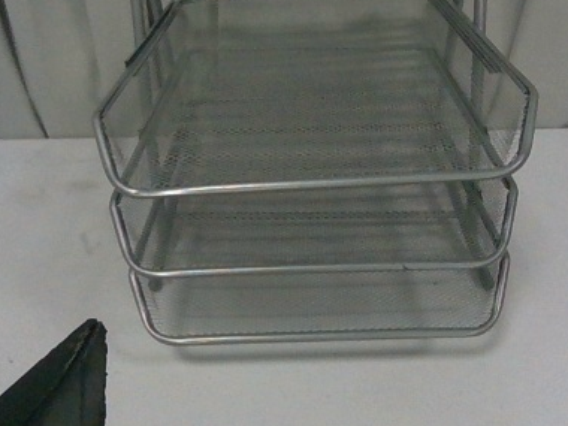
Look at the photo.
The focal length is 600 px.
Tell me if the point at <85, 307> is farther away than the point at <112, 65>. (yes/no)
no

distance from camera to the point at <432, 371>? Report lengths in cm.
about 42.9 centimetres

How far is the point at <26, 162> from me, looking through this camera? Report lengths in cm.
about 69.9 centimetres

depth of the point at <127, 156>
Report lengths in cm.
about 38.0 centimetres

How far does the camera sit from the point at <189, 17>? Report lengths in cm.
about 61.2 centimetres

